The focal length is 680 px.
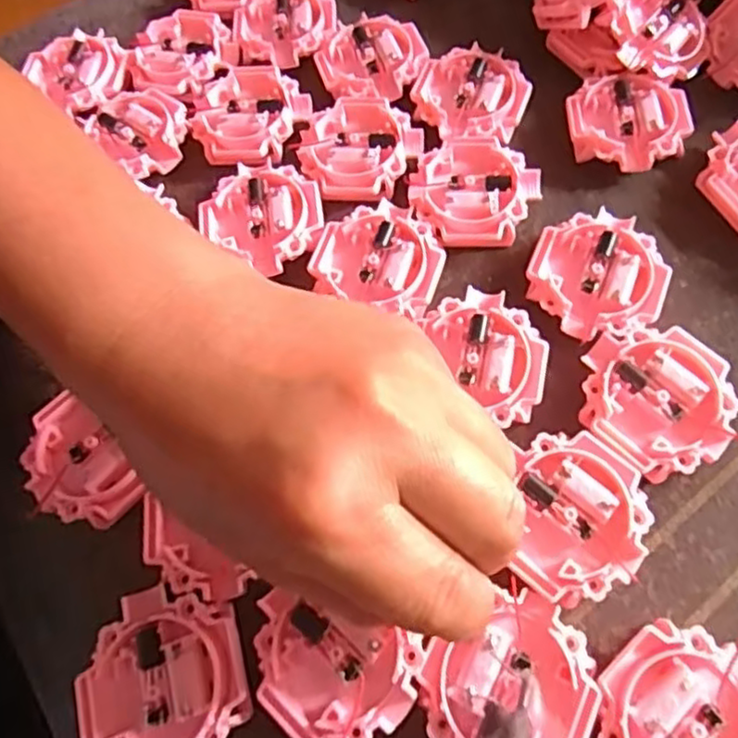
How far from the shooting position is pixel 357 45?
0.317 metres

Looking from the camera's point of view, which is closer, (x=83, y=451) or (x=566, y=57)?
(x=83, y=451)

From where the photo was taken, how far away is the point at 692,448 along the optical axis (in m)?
0.234

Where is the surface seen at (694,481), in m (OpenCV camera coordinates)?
(0.118, 0.038, 0.245)

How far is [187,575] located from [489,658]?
10.3 cm

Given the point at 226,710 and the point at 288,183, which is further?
the point at 288,183

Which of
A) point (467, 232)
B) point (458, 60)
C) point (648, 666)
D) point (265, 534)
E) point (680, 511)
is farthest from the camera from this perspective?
point (458, 60)

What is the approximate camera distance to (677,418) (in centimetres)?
24.2

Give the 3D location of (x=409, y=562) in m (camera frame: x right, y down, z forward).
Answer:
(0.010, 0.043, 0.167)

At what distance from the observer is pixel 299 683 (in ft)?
0.783

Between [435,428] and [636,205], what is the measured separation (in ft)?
0.558

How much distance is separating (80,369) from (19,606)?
0.468 ft

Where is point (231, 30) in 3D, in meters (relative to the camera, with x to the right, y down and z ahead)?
(-0.071, -0.177, 0.334)

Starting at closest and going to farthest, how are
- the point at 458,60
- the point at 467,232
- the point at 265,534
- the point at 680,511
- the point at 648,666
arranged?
the point at 265,534
the point at 648,666
the point at 680,511
the point at 467,232
the point at 458,60

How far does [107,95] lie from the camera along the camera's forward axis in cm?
32.8

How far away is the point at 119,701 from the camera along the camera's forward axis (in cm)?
24.5

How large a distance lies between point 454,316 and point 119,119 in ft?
0.620

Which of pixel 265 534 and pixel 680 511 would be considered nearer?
pixel 265 534

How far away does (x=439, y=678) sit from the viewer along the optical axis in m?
0.227

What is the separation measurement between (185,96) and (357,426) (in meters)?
0.234

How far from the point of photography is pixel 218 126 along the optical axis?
30.7 centimetres

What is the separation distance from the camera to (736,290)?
265 mm

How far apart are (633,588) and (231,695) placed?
0.440ft
